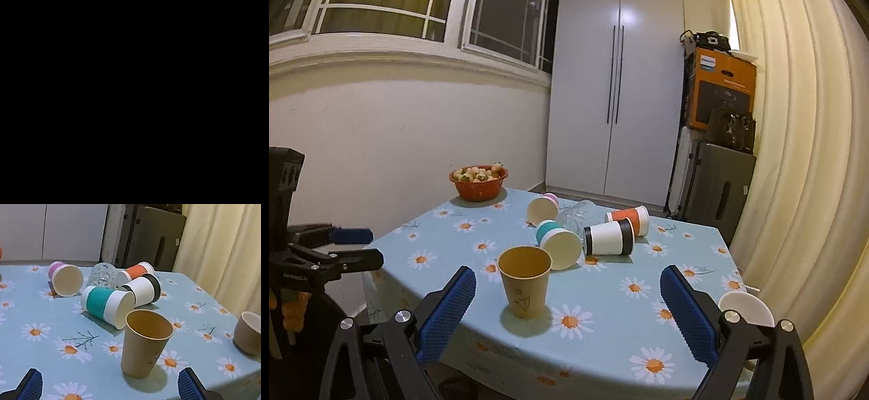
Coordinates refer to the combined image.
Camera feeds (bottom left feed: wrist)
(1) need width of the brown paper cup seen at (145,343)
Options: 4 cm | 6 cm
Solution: 6 cm
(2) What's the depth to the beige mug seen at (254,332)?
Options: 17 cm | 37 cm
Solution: 37 cm
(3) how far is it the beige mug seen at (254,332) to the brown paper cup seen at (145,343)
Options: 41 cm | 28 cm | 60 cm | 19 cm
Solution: 28 cm
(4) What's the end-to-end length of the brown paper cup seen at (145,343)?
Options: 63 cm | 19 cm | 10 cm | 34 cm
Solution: 10 cm
